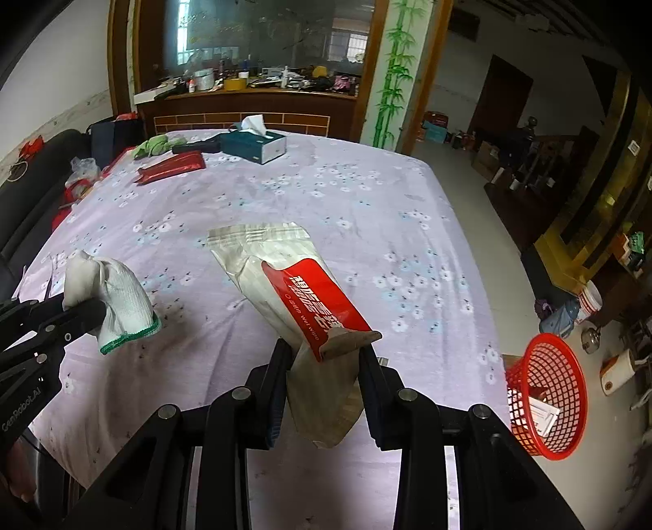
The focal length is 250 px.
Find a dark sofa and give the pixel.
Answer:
(29, 196)

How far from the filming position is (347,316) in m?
0.12

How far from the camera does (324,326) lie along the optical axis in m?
0.11

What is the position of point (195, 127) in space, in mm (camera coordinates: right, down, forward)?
(-631, -769, 961)

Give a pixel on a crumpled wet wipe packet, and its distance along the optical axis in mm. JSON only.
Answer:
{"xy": [294, 294], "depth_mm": 113}

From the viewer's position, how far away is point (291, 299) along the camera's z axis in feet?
0.36

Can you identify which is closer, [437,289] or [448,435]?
[448,435]

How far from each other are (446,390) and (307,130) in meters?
1.11

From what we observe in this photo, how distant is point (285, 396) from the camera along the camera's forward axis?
0.304ft

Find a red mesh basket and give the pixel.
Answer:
(550, 391)

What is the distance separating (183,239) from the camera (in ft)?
1.12

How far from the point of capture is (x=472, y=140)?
331.2 centimetres

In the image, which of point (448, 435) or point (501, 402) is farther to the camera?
point (501, 402)

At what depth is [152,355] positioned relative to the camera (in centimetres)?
22.7

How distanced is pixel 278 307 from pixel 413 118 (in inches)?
46.48

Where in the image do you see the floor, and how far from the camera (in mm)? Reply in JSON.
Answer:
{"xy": [527, 314], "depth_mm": 1333}

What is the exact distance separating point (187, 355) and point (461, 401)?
0.31 metres

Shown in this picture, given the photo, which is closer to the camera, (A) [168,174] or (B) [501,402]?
(B) [501,402]

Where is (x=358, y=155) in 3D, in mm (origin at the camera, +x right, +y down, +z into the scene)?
(100, -336, 607)

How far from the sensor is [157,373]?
216 millimetres

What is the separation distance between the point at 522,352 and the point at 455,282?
1379mm
